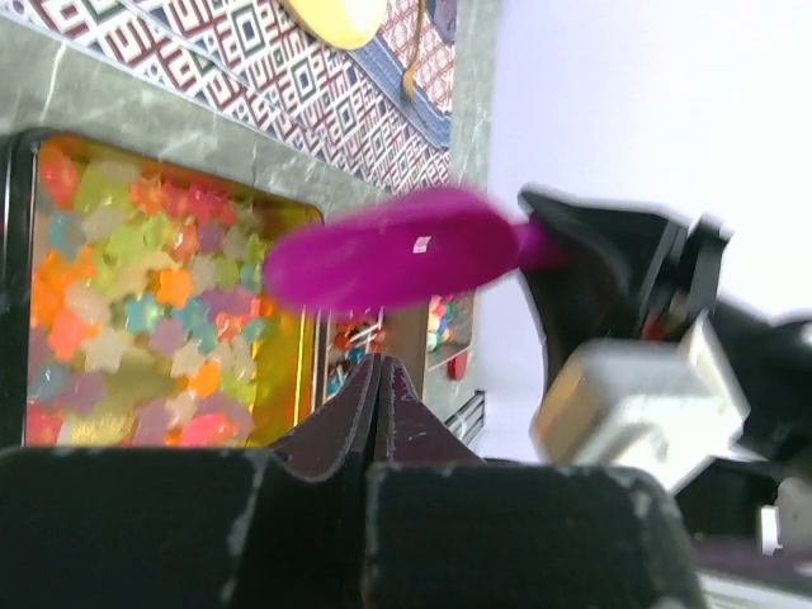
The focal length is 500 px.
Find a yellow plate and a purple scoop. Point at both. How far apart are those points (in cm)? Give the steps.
Yellow plate: at (345, 24), depth ≈ 38.5 cm
Purple scoop: at (429, 241), depth ≈ 23.8 cm
Gap across the image ≈ 19.8 cm
Depth gap = 38.5 - 23.8 = 14.7 cm
Total distance = √(gap across the image² + depth gap²) = √(19.8² + 14.7²) = 24.7 cm
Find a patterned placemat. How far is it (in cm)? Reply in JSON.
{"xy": [235, 56], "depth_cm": 29.8}
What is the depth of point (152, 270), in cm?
24.8
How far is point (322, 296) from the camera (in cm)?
22.3
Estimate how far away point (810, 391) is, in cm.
18.6
